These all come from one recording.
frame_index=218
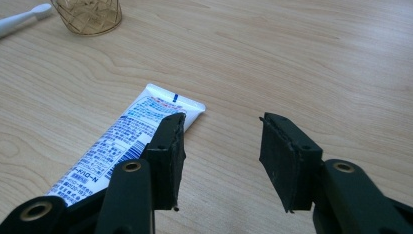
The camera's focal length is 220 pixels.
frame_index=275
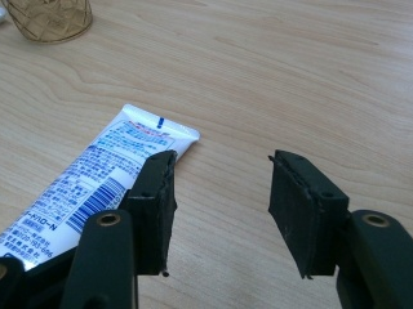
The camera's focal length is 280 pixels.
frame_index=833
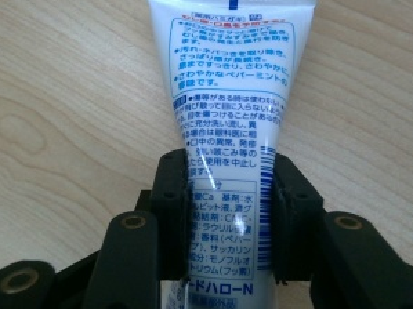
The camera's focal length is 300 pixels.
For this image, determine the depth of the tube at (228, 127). 8.4 cm
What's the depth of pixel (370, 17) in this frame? 12.6 cm
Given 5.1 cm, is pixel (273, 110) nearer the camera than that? no
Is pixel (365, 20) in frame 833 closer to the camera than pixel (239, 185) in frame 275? yes
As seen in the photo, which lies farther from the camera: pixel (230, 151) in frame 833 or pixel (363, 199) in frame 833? pixel (363, 199) in frame 833
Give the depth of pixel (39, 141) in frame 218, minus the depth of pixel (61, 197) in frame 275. 4.4 cm
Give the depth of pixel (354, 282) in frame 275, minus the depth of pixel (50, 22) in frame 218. -21.8 cm
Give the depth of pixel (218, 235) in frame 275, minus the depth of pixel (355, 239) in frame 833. 9.1 cm
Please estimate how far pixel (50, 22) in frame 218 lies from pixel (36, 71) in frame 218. 9.9 cm
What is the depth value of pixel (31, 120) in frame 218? 18.9 cm
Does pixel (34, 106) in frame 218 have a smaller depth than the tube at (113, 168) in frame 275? no
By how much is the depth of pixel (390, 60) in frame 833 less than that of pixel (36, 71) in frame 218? 10.3 cm
